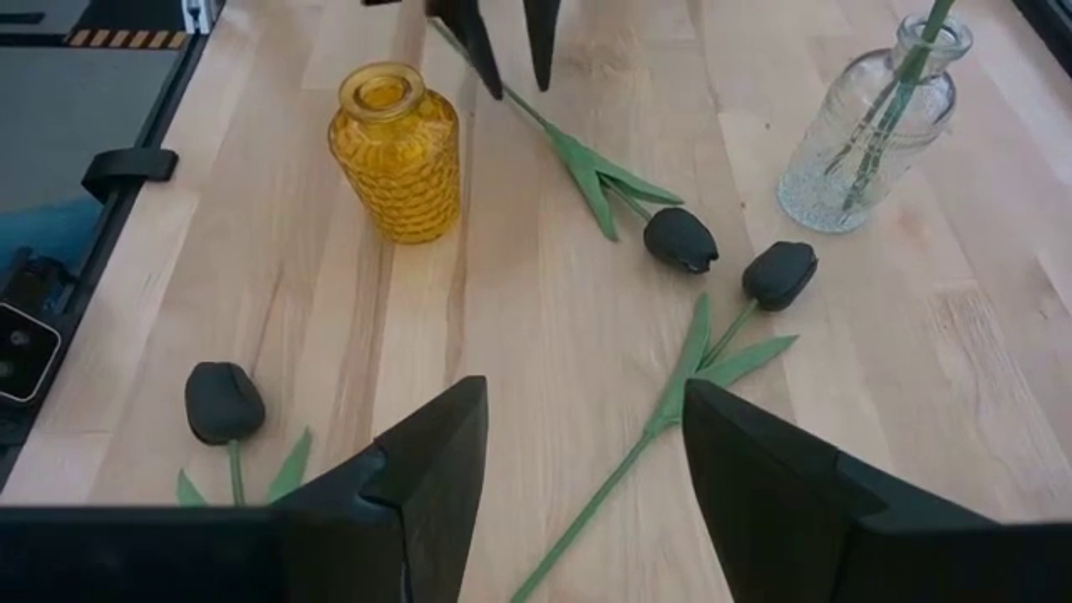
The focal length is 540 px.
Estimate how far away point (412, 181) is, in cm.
30.0
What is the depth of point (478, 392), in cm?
9.5
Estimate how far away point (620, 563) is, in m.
0.26
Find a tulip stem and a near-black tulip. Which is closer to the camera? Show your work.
Tulip stem: at (231, 443), depth: about 28.2 cm
Near-black tulip: at (679, 242), depth: about 31.7 cm
Compare the depths: 28.2 < 31.7
Closer to the camera: tulip stem
